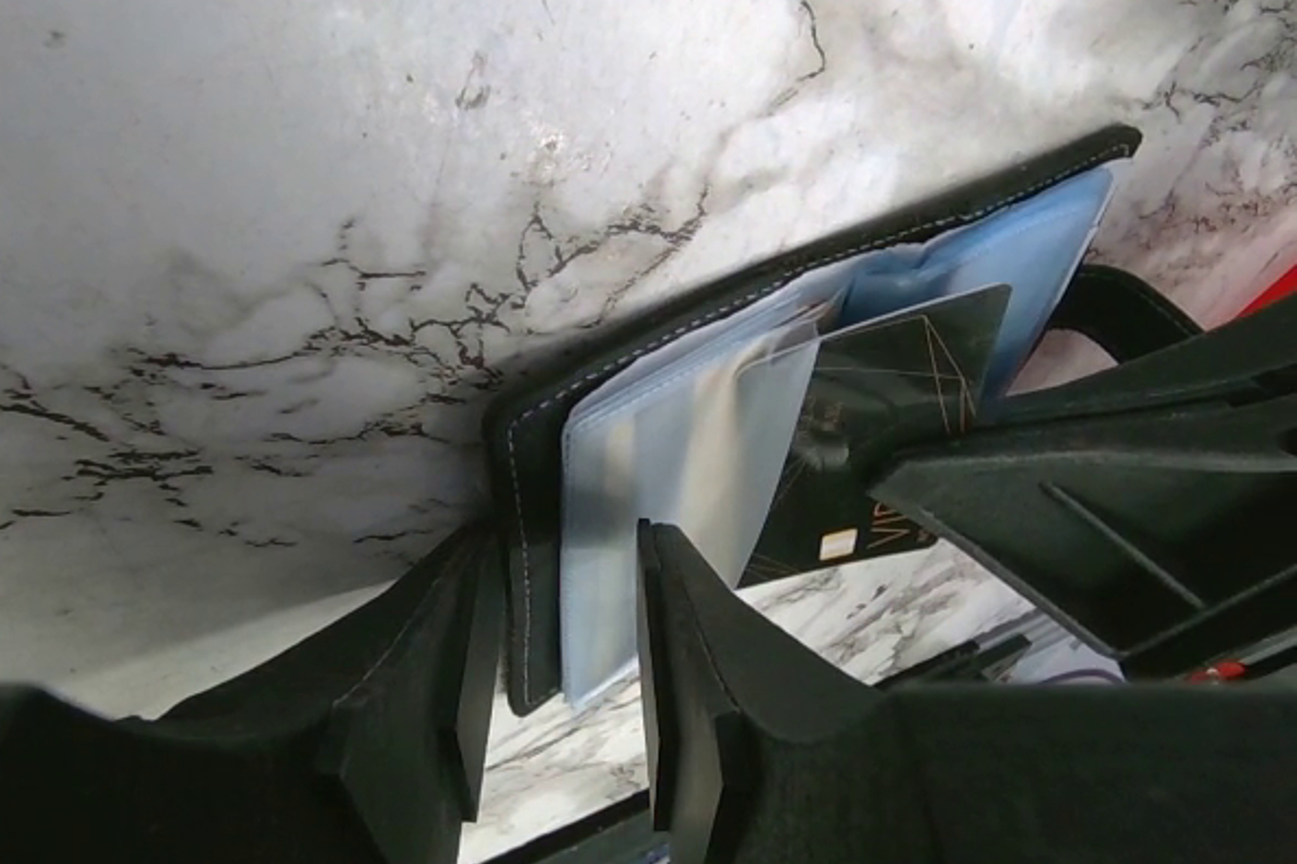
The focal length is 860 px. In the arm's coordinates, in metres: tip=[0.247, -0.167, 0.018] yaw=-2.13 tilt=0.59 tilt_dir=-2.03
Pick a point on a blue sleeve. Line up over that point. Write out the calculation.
Blue sleeve: at (652, 491)
Going straight down, the gripper lands at: (565, 541)
Offset right in the picture: about 0.017 m
Offset up in the picture: about 0.003 m
Picture right, in the arm's axes = (cos(yaw), sin(yaw)) = (cos(-2.13), sin(-2.13)) = (-0.531, -0.848)
Picture up, in the arm's axes = (-sin(yaw), cos(yaw)) = (0.848, -0.531)
Move = offset right * picture right + offset up * picture up = 0.017 * (-0.531, -0.848) + 0.003 * (0.848, -0.531) = (-0.006, -0.016) m
New position = tip + move = (0.247, -0.167) + (-0.006, -0.016) = (0.241, -0.183) m
Distance to move = sqrt((-0.006)^2 + (-0.016)^2) = 0.017 m
Lined up before the move (within 0.02 m)? 0.017 < 0.02, so yes
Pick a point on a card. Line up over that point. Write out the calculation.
Card: at (893, 390)
Going straight down, the gripper lands at: (565, 541)
Offset right in the picture: about 0.070 m
Offset up in the picture: about 0.005 m
Picture right, in the arm's axes = (cos(yaw), sin(yaw)) = (cos(-2.13), sin(-2.13)) = (-0.531, -0.848)
Picture up, in the arm's axes = (-sin(yaw), cos(yaw)) = (0.848, -0.531)
Move = offset right * picture right + offset up * picture up = 0.070 * (-0.531, -0.848) + 0.005 * (0.848, -0.531) = (-0.033, -0.062) m
New position = tip + move = (0.247, -0.167) + (-0.033, -0.062) = (0.214, -0.229) m
Distance to move = sqrt((-0.033)^2 + (-0.062)^2) = 0.070 m
Lined up before the move (within 0.02 m)? 0.070 >= 0.02, so no
